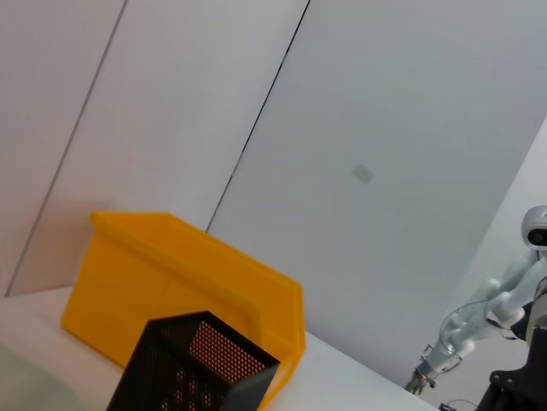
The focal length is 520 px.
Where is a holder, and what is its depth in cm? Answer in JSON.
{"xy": [192, 369], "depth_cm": 31.6}
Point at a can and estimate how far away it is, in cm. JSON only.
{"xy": [189, 292], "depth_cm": 44.8}
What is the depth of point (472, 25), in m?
0.76
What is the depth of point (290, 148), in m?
0.83
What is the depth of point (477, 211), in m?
0.76
